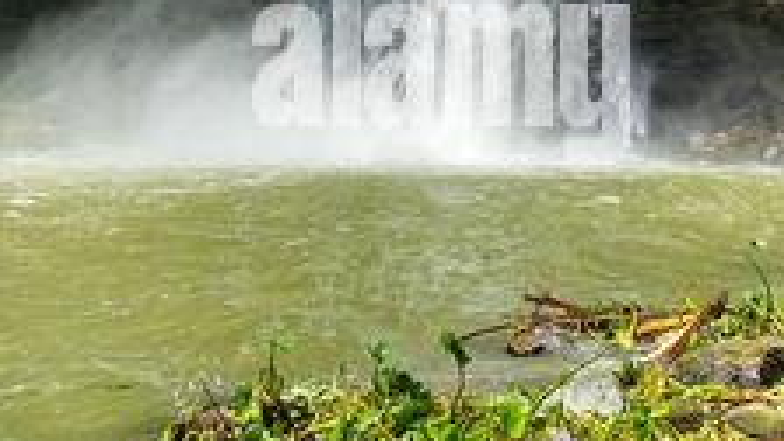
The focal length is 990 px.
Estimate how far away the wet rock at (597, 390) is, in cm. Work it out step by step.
Endpoints: (561, 396), (624, 396)
Physical size ≈ 15.3 cm
Apparent size = 624 − 561 = 63 px
Depth = focal length × physical size ÷ apparent size = 990 × 15.3 ÷ 63 = 240.4 cm
